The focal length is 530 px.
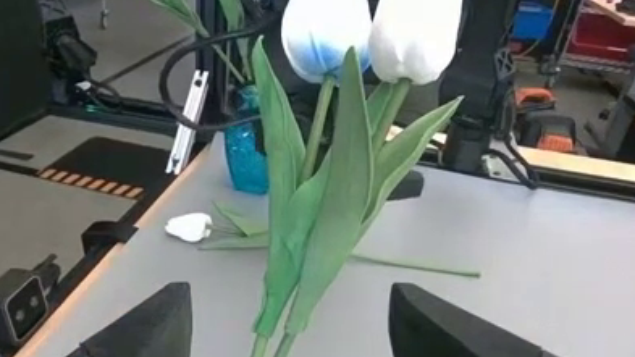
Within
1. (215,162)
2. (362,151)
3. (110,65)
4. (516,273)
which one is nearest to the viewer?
(362,151)

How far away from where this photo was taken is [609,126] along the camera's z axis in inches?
102.93

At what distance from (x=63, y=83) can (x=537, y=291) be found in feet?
2.312

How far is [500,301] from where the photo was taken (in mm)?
521

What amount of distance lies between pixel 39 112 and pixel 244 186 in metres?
2.517

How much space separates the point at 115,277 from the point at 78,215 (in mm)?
1638

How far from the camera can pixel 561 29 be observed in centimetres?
380.8

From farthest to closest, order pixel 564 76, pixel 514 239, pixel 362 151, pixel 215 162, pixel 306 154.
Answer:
1. pixel 564 76
2. pixel 215 162
3. pixel 514 239
4. pixel 306 154
5. pixel 362 151

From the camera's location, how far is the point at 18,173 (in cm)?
214.6

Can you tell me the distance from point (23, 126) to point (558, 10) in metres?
3.486

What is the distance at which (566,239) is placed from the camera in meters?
0.636

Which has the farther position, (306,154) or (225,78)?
(225,78)

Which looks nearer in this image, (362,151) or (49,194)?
(362,151)

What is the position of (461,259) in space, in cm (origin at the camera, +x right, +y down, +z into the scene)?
(15.0, 8.7, 57.5)

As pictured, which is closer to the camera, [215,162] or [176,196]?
[176,196]

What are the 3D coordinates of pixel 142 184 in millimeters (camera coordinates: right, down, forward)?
(-762, 27, 2187)

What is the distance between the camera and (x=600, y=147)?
271.2 centimetres

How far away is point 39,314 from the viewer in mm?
405

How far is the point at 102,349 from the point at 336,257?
4.94 inches

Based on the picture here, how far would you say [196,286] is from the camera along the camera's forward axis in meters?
0.477

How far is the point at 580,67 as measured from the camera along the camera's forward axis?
152.32 inches

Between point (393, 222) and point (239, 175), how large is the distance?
0.628 feet

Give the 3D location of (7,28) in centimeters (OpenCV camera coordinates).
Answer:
(-149.2, -72.9, 235.6)
